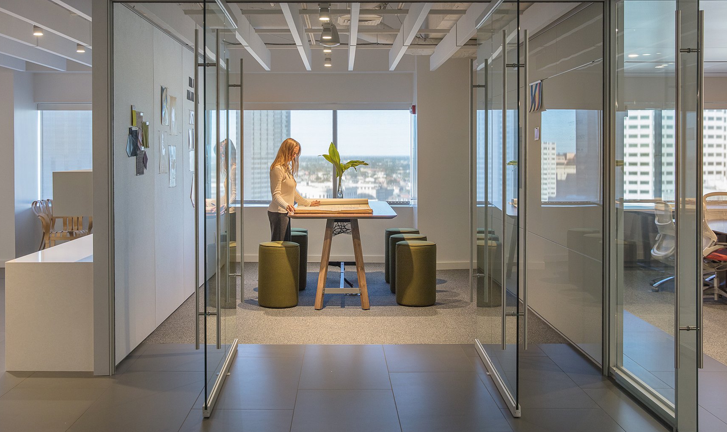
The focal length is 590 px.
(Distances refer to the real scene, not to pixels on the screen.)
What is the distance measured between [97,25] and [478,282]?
318cm

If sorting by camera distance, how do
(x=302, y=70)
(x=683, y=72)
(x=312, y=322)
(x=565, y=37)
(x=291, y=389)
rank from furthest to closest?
1. (x=302, y=70)
2. (x=312, y=322)
3. (x=565, y=37)
4. (x=291, y=389)
5. (x=683, y=72)

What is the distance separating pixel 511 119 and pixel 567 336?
218 centimetres

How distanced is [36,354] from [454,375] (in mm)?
2897

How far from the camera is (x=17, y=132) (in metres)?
8.24

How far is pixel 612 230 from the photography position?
13.0 ft

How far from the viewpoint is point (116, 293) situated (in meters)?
4.11

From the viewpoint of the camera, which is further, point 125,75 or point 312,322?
point 312,322

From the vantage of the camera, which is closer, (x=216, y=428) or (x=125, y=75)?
(x=216, y=428)

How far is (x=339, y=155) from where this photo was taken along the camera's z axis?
8.77 meters

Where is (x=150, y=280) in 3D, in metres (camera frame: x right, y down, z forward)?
(-1.82, 0.55, 5.03)

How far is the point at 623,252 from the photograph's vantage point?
3.82 metres

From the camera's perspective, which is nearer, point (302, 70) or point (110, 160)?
point (110, 160)

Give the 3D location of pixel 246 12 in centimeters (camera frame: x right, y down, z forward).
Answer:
(-108, -188, 540)

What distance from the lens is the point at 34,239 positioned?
28.2 feet

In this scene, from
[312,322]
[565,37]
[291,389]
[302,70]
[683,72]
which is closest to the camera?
[683,72]

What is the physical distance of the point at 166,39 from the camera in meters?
5.62

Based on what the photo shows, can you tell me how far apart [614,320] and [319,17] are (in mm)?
3166

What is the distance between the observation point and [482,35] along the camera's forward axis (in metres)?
4.07

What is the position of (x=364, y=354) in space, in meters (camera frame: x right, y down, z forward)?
(0.01, 1.06, 4.60)

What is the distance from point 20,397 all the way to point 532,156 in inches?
174

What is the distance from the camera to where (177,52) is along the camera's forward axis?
19.9 feet

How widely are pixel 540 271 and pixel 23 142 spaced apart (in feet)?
24.1
